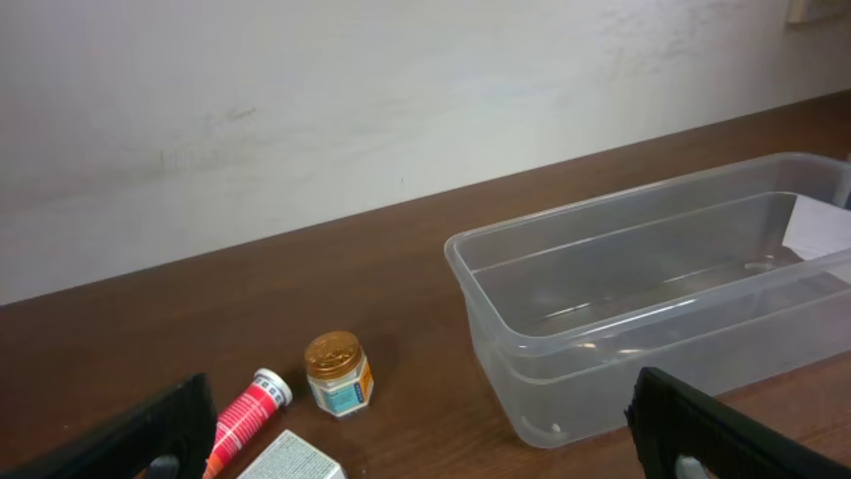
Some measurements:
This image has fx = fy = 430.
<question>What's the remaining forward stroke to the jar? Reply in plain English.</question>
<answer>It's 15.9 centimeters.</answer>
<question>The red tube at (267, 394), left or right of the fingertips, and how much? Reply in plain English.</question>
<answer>For the red tube: 11.4 centimeters to the left.</answer>
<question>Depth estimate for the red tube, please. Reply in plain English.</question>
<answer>Depth: 30.8 centimeters.</answer>
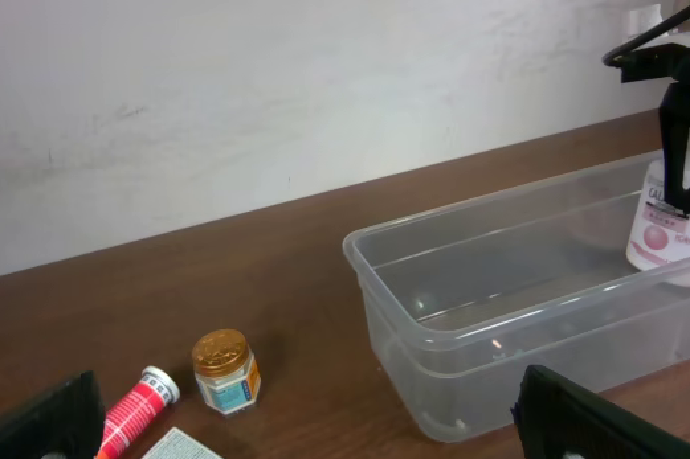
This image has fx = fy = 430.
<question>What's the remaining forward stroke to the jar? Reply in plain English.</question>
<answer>It's 15.9 centimeters.</answer>
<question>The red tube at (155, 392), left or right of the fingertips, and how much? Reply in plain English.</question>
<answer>For the red tube: 11.4 centimeters to the left.</answer>
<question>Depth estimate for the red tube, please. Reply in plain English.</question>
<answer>Depth: 30.8 centimeters.</answer>
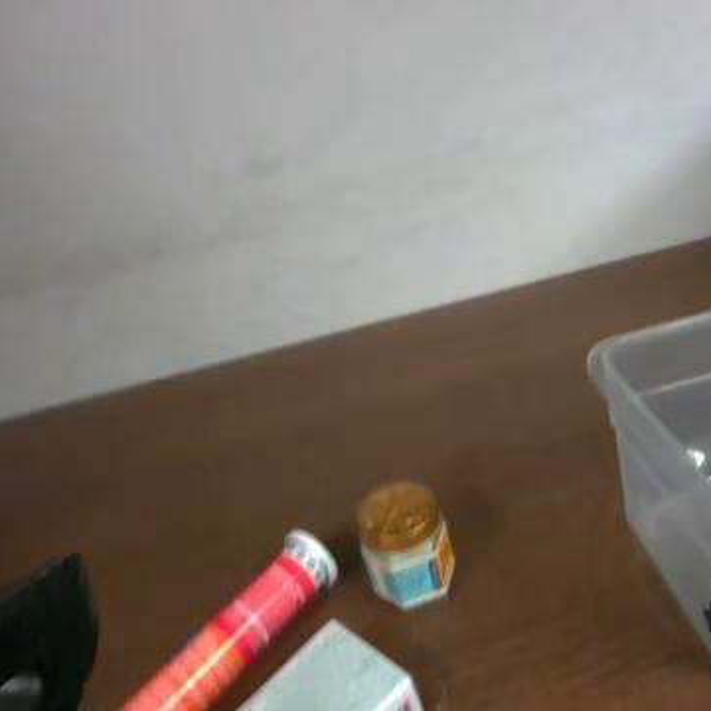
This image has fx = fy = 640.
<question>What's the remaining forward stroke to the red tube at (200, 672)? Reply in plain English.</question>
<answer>It's 11.9 centimeters.</answer>
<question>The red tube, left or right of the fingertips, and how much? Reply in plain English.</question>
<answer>For the red tube: 9.2 centimeters to the left.</answer>
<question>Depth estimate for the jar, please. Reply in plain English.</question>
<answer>Depth: 29.7 centimeters.</answer>
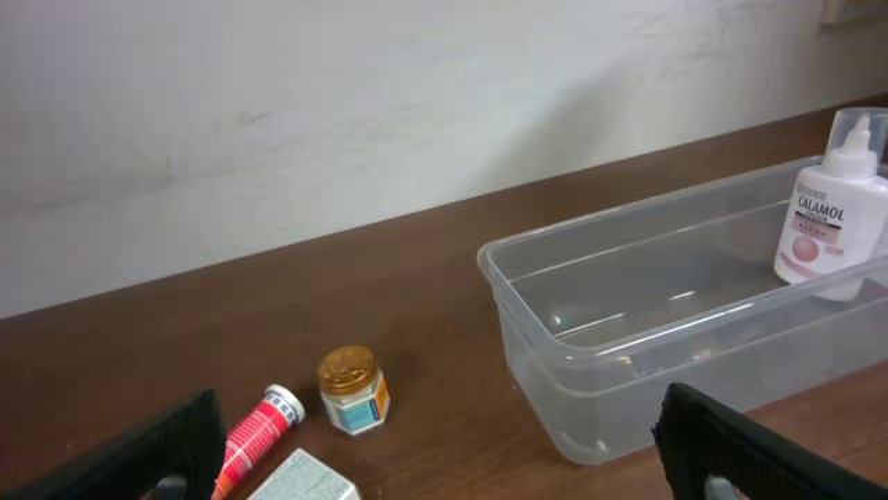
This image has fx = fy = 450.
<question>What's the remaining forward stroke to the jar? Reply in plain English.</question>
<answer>It's 15.8 centimeters.</answer>
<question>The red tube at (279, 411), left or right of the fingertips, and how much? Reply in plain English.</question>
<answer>For the red tube: 11.4 centimeters to the left.</answer>
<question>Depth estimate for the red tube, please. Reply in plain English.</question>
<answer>Depth: 30.8 centimeters.</answer>
